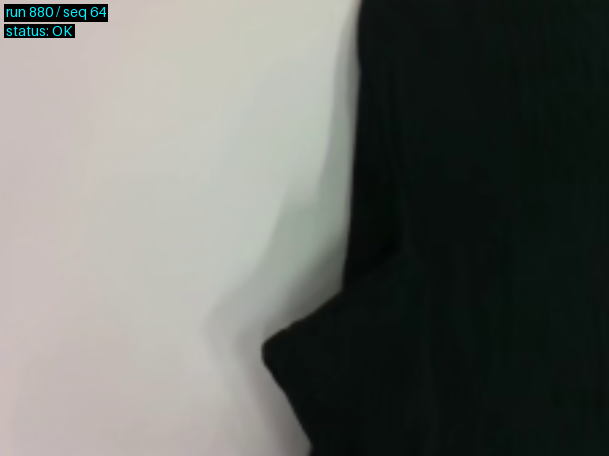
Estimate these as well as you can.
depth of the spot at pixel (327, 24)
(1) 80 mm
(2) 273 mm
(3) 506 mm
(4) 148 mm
(2)
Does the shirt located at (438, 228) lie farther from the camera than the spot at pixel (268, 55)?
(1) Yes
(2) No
(1)
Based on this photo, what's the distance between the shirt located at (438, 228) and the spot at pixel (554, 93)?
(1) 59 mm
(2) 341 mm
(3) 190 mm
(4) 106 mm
(3)
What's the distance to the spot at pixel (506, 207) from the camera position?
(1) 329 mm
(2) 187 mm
(1)
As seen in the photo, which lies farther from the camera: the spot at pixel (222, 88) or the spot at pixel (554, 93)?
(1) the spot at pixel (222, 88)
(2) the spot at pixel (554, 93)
(2)
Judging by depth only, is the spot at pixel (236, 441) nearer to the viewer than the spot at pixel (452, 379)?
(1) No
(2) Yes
(2)
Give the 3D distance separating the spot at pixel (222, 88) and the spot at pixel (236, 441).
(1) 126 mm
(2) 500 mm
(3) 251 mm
(1)
